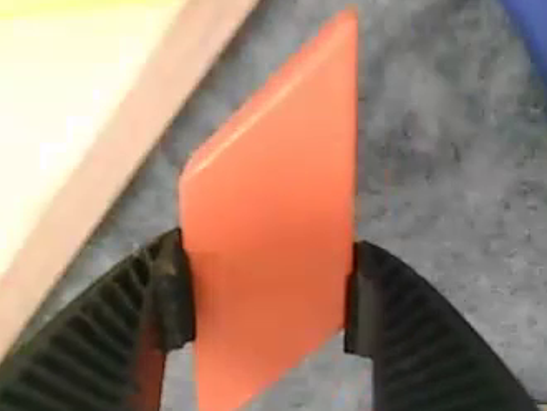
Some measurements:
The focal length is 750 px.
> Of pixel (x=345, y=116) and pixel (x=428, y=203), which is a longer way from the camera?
pixel (x=428, y=203)
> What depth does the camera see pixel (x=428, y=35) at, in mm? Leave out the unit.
140
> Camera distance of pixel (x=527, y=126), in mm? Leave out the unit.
149
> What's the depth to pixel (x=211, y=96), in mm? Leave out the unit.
145
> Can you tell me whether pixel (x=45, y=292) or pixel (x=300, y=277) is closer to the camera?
pixel (x=300, y=277)
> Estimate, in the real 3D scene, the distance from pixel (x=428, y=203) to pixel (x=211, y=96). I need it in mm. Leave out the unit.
50
